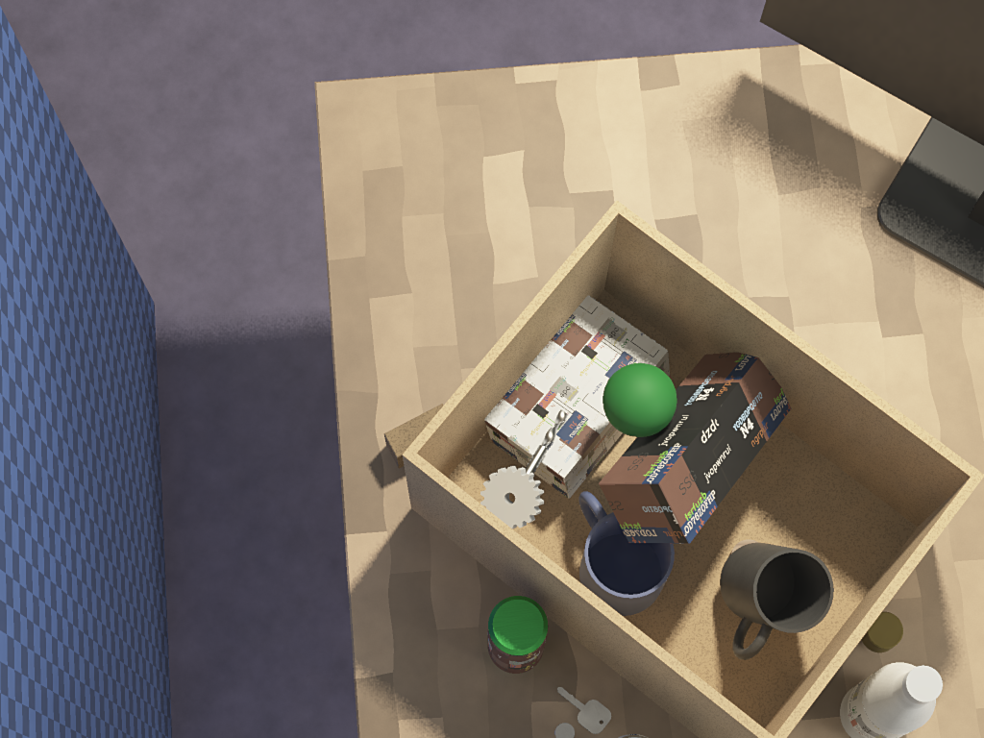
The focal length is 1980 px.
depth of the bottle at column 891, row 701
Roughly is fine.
1.7 meters
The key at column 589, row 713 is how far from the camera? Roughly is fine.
1.9 meters
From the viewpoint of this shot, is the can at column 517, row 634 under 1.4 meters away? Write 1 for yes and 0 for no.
0
